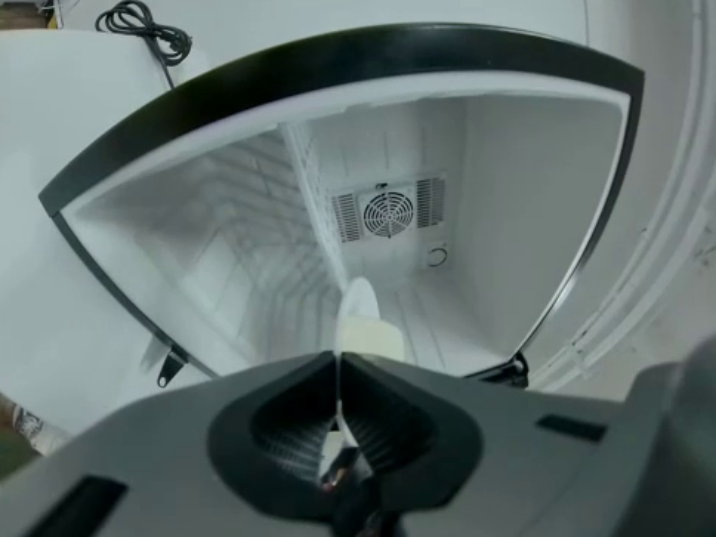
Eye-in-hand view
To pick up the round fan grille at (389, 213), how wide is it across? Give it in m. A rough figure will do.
0.08 m
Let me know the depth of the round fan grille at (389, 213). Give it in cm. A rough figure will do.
34 cm
